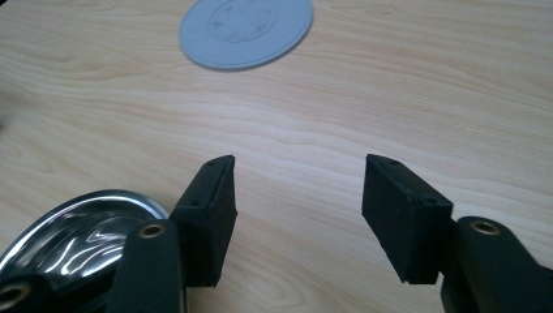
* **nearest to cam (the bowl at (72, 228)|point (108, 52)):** the bowl at (72, 228)
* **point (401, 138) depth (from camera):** 0.24 meters
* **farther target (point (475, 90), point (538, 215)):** point (475, 90)
